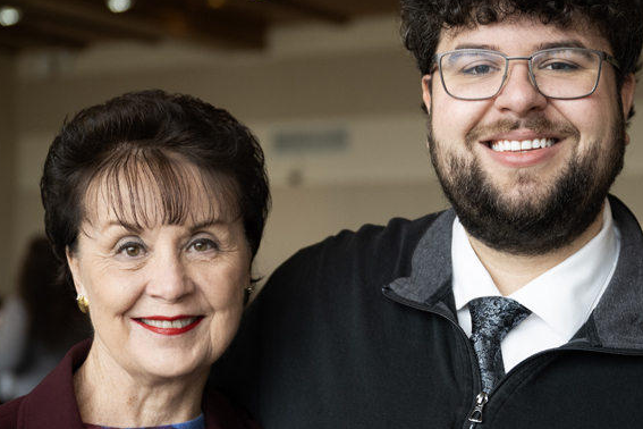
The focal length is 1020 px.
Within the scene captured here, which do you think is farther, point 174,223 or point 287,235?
point 287,235

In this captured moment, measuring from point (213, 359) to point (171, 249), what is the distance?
19cm

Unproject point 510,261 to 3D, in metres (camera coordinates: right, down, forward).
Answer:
(0.29, 0.07, 1.54)

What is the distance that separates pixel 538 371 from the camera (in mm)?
1419

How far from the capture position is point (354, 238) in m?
1.81

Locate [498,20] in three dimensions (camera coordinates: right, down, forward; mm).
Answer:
(262, -286, 1504)

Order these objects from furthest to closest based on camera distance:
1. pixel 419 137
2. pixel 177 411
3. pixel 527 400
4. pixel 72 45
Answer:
pixel 72 45
pixel 419 137
pixel 177 411
pixel 527 400

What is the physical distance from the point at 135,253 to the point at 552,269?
63 centimetres

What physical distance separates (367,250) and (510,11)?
0.48m

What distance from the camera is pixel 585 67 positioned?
4.91ft

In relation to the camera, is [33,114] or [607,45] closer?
[607,45]

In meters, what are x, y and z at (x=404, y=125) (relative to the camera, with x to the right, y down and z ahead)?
(1.13, -1.21, 13.85)

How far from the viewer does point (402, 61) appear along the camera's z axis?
44.8 ft

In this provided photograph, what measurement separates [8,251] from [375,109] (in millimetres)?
7088

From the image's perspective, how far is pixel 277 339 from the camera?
172 centimetres

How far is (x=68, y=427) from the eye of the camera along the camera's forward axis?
5.17 feet

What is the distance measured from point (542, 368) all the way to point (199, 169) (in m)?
0.61

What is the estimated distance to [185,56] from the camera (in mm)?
15944

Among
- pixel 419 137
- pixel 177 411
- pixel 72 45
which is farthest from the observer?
pixel 72 45

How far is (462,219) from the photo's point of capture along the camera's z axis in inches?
61.1

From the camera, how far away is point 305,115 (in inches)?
581

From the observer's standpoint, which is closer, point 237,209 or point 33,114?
point 237,209

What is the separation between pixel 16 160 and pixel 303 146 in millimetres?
5548
